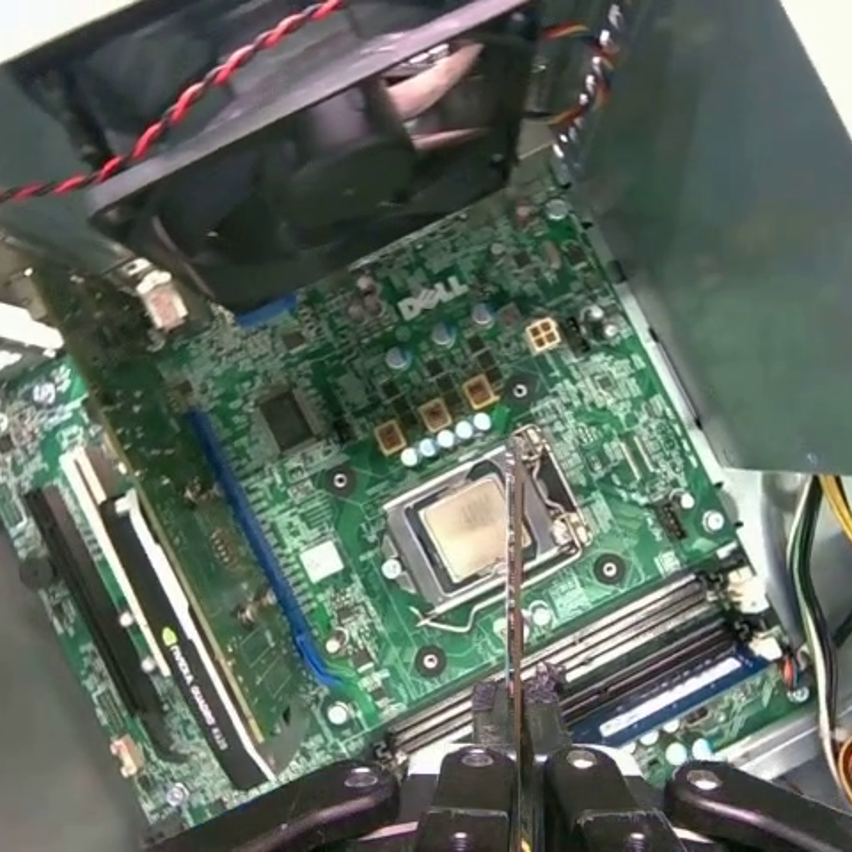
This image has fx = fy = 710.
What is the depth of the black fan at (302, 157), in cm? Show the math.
True size ~ 9.0 cm
Endpoints: (128, 245), (533, 42)
Size in pixels = sqrt((533 - 128)**2 + (245 - 42)**2) = 453 px
Distance = focal length * true size / size in pixels = 710 * 9.0 / 453 = 14.1 cm
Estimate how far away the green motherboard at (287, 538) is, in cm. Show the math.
True size ~ 25.1 cm
Endpoints: (38, 592), (692, 451)
Size in pixels = sqrt((692 - 38)**2 + (592 - 451)**2) = 669 px
Distance = focal length * true size / size in pixels = 710 * 25.1 / 669 = 26.6 cm
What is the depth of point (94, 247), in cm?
20.7
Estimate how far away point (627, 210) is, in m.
0.243
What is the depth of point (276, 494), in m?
0.263
